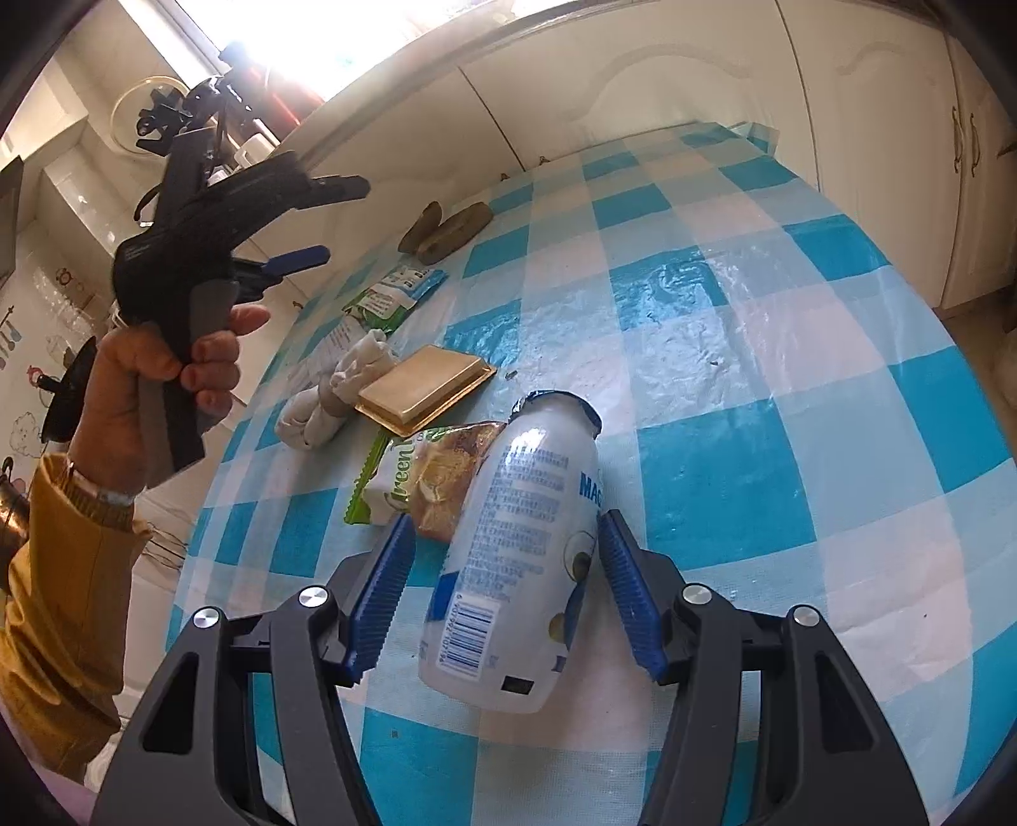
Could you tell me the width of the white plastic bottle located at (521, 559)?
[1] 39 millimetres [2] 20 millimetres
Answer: [1]
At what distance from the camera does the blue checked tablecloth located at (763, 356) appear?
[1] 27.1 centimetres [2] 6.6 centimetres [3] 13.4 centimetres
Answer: [3]
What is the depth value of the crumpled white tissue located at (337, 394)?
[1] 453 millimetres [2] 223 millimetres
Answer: [2]
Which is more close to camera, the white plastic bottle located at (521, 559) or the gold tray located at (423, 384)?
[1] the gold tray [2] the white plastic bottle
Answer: [2]
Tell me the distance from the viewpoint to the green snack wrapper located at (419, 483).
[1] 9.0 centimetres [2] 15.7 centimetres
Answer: [2]
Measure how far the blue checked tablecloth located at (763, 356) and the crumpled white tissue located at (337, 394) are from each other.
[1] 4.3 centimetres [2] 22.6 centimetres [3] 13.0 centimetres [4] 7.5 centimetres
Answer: [2]
